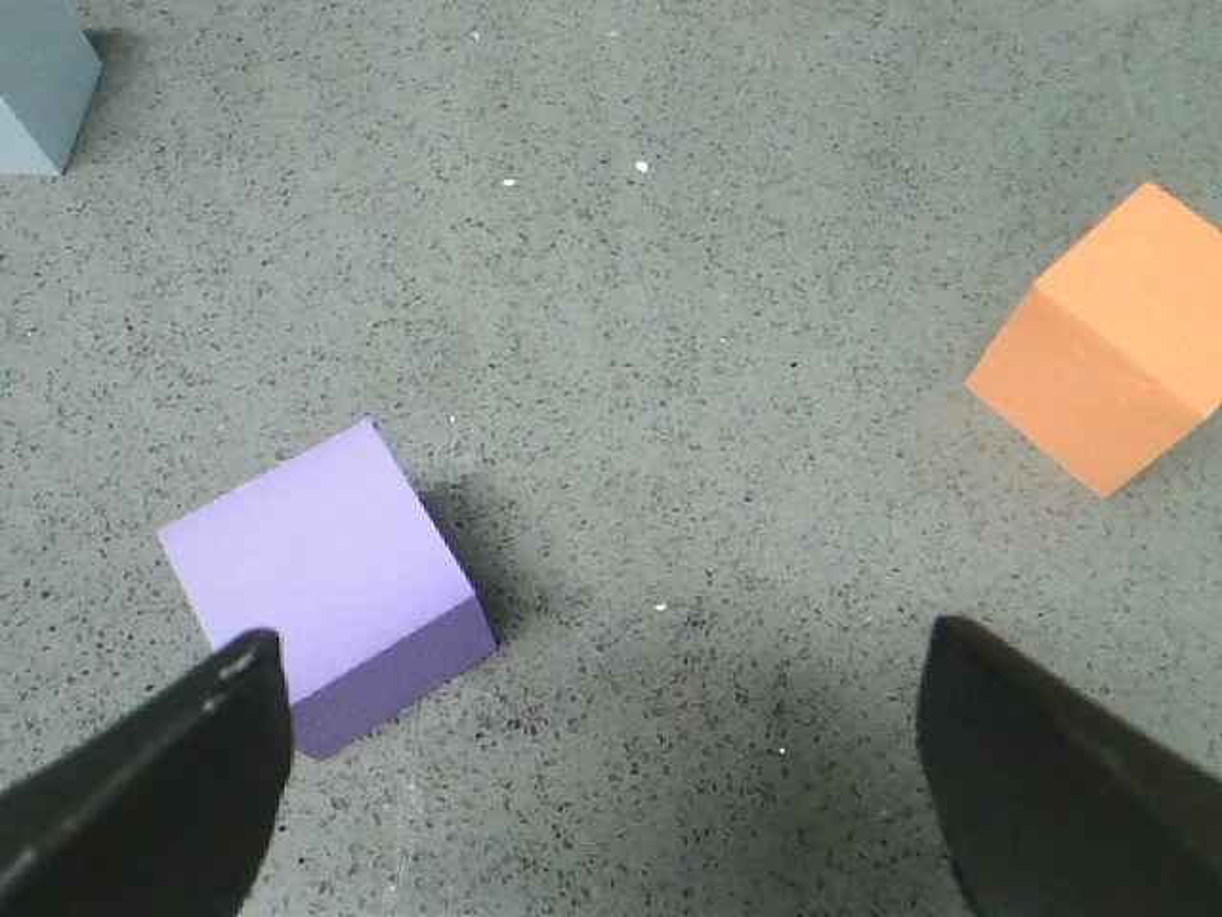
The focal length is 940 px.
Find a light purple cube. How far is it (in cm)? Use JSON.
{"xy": [325, 553], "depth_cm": 24.3}
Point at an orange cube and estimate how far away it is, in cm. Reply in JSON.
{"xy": [1100, 367], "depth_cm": 28.1}
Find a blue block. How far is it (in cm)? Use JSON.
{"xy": [48, 58], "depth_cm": 35.7}
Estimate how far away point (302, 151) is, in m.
0.377
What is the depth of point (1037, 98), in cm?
39.5
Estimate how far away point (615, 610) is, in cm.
29.8
